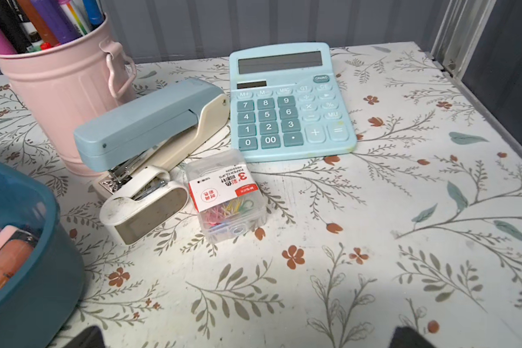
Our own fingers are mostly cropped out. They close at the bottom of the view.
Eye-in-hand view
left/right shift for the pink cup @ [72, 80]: left 14.5 centimetres
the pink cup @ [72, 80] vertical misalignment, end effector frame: up 4.9 centimetres
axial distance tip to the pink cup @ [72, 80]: 17.5 centimetres
